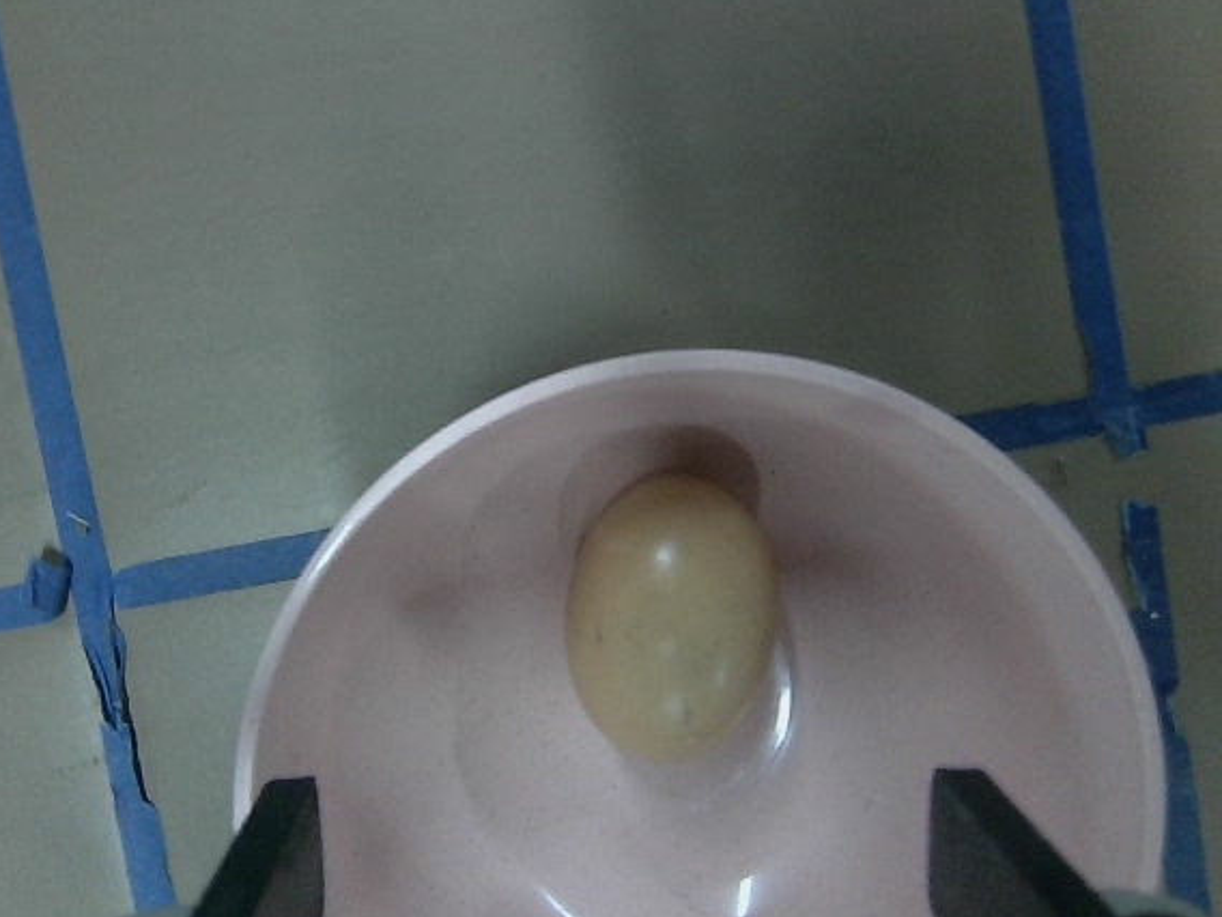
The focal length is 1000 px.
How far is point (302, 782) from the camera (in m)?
0.142
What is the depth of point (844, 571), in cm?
20.9
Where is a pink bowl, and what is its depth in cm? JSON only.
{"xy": [960, 638], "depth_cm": 18.9}
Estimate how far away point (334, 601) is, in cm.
16.9
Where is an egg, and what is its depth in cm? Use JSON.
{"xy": [674, 610], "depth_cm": 19.1}
